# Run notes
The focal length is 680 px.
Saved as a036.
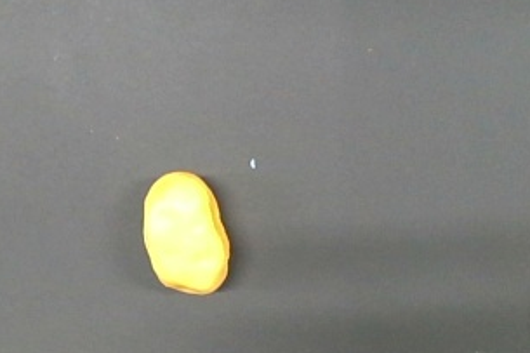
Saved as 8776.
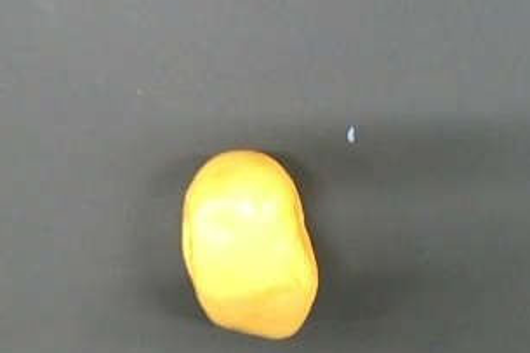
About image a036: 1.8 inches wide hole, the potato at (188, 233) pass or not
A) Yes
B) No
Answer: B
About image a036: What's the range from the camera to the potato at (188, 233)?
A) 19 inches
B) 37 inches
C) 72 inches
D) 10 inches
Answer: A
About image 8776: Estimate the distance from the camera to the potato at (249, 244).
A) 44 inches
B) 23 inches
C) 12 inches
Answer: C
